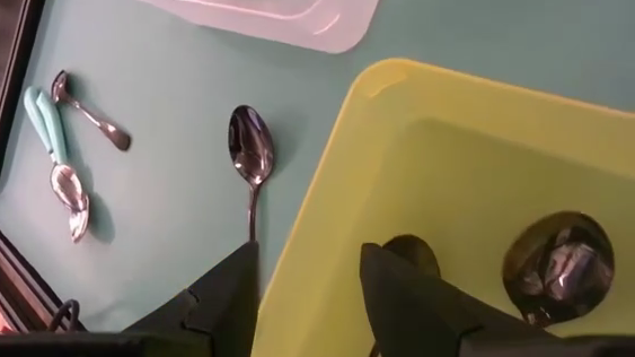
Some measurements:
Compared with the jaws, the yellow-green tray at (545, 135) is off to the right.
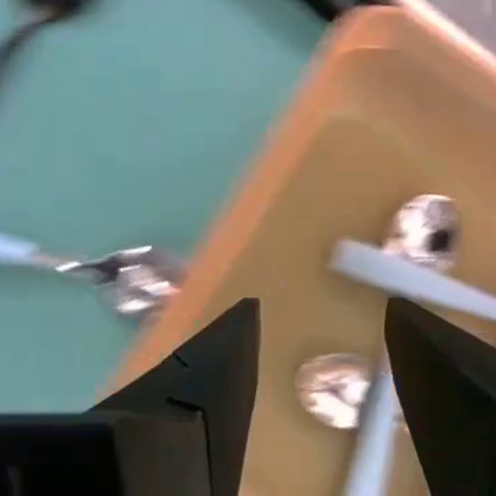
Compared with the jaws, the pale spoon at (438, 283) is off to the right.
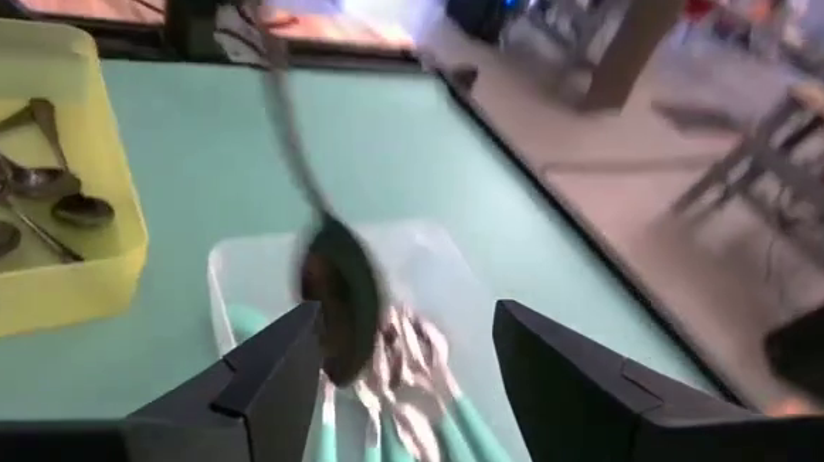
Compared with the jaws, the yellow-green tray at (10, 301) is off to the left.
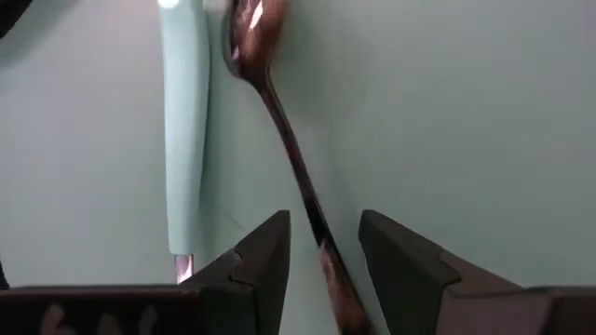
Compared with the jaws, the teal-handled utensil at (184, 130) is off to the left.
